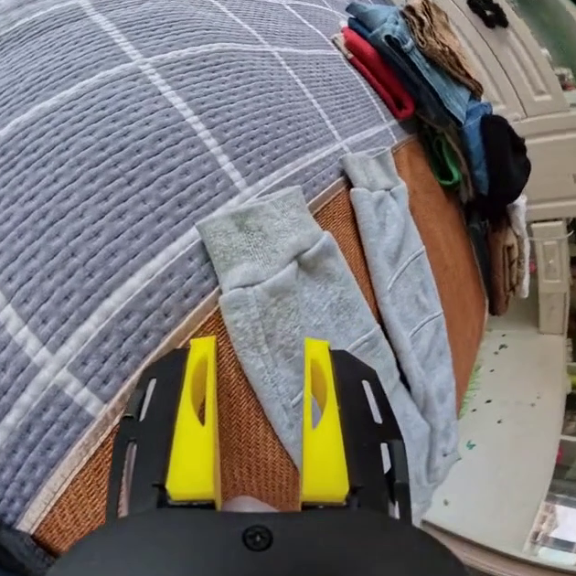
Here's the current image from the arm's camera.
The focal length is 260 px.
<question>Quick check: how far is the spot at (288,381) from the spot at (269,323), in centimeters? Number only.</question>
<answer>8.8</answer>
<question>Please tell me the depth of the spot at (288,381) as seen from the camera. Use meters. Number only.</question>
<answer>0.323</answer>
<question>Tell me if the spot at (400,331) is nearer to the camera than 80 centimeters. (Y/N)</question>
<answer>Y.</answer>
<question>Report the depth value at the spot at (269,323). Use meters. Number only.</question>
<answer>0.302</answer>
